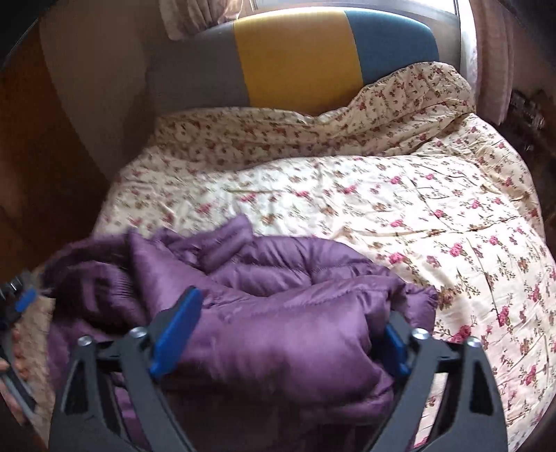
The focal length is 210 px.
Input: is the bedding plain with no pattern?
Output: no, it's floral
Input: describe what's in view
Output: A gripper with black and blue fingers is over a crumpled purple garment on a bed with floral bedding, with a grey, yellow and blue padded panel behind it.
Input: What's the distance between the quilt at <417, 216> and the headboard at <295, 59>? A rough figure will do.
Output: 57 cm
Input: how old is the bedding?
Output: Can't tell the bedding's age from a photo.
Input: Pick the nearer of the quilt at <417, 216> and the headboard at <295, 59>.
Output: the quilt
